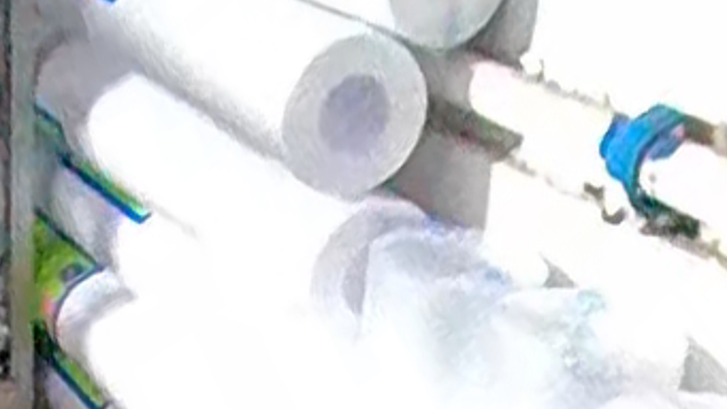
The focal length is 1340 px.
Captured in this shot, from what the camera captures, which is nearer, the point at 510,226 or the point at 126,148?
the point at 510,226

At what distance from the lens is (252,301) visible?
56.5 cm

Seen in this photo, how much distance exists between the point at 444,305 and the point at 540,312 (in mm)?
42

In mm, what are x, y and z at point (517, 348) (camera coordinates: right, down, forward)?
(48, 45, 423)

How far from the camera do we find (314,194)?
48.3 cm

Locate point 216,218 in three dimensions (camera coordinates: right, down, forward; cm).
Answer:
(-6.3, 0.6, 57.6)

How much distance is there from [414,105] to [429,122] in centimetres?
1.1

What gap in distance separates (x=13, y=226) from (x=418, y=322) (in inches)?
12.88

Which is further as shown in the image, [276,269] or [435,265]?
[276,269]

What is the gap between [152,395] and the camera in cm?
66.7

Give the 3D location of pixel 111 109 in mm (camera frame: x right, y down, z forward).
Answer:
(-119, -45, 631)

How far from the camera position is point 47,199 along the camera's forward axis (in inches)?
28.05

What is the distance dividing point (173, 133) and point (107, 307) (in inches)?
5.83

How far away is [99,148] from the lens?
0.644m

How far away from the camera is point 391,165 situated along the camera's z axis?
0.496 metres

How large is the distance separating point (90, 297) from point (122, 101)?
137 millimetres

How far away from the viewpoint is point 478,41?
498 millimetres

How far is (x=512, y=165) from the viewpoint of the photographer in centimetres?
50.1

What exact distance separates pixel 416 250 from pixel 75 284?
0.993 feet

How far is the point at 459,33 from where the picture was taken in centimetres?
49.1

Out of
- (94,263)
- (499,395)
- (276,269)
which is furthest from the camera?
(94,263)

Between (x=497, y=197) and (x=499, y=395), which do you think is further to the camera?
(x=497, y=197)

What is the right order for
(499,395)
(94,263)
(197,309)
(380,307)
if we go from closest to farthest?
(499,395) → (380,307) → (197,309) → (94,263)
